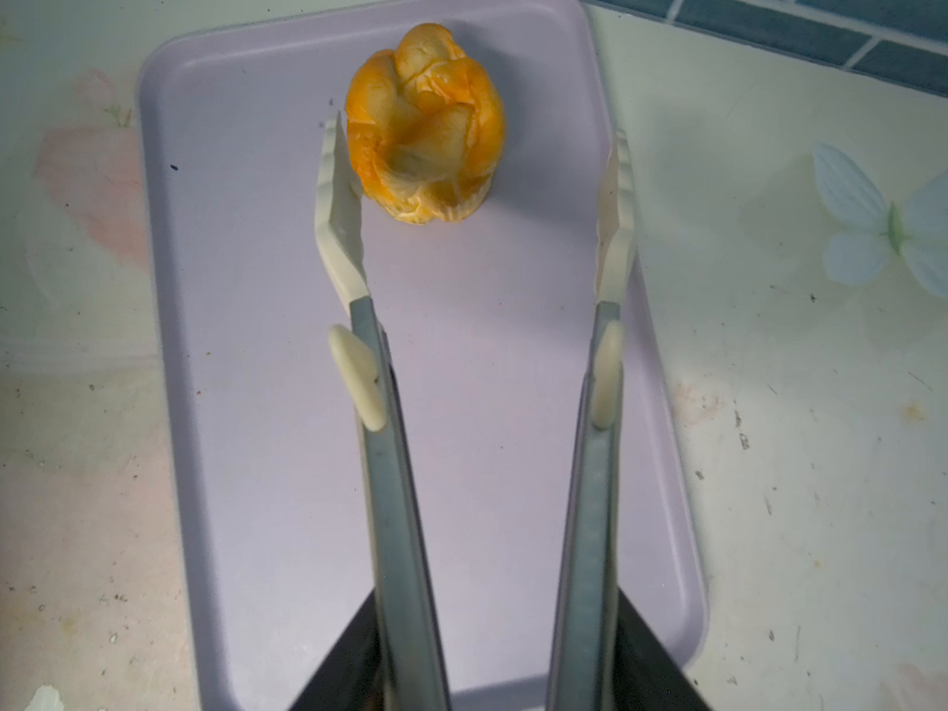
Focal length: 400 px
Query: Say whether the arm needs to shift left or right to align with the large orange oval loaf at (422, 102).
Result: Hmm, left.
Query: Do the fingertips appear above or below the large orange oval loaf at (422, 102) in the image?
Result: In the image, the fingertips are below the large orange oval loaf at (422, 102).
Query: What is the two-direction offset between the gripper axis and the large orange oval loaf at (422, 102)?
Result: You'd move 3.0cm left and 11.0cm up.
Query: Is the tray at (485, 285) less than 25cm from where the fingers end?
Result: yes
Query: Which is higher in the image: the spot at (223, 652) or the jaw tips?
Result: In the image, the jaw tips appear higher than the spot at (223, 652).
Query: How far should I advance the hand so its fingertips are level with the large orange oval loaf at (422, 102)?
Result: About 16.7cm, forward only.
